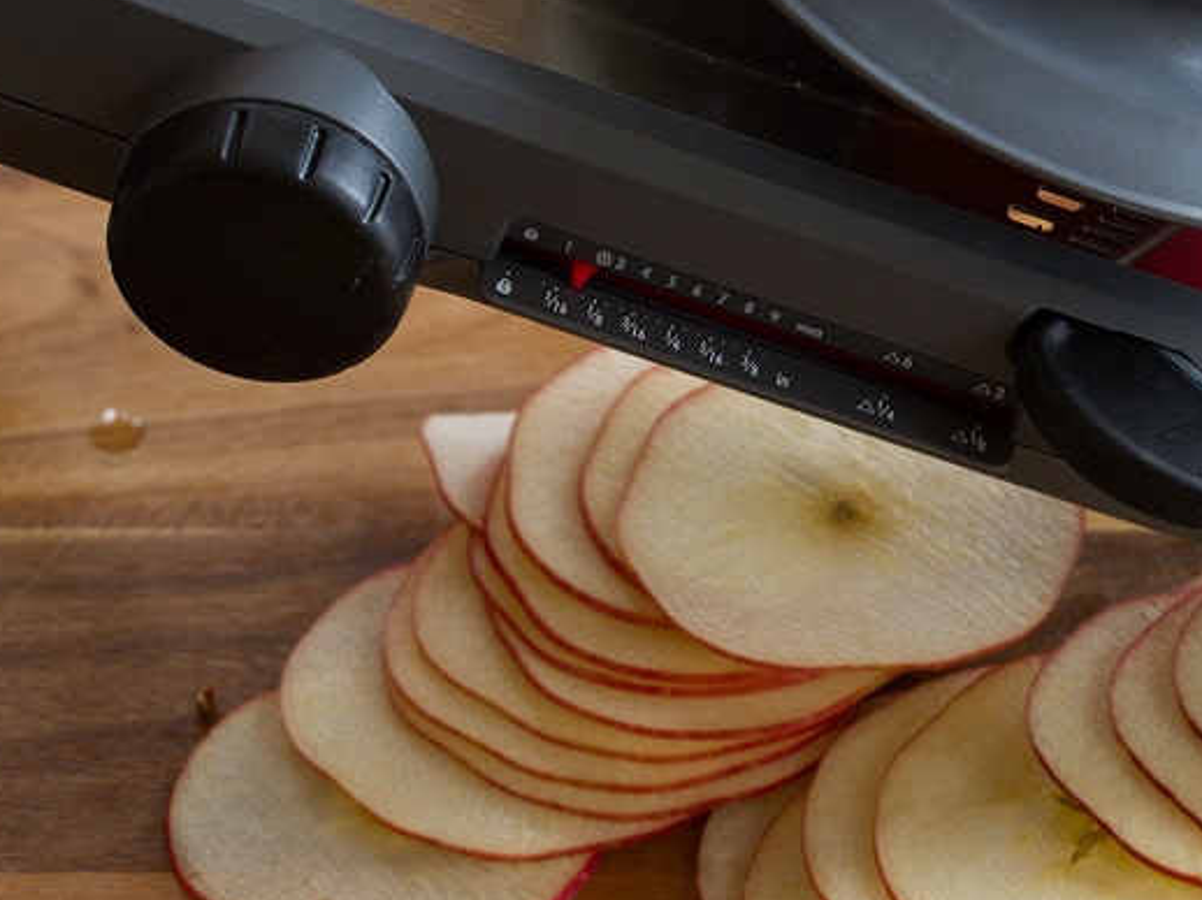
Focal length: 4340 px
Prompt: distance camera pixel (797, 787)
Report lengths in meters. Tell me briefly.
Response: Roughly 0.680 meters.

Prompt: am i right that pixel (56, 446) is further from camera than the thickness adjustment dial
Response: Yes

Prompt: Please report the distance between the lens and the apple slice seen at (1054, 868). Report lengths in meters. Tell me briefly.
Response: 0.661 meters from the camera.

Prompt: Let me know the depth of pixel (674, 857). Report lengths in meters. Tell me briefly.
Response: Somewhere near 0.673 meters.

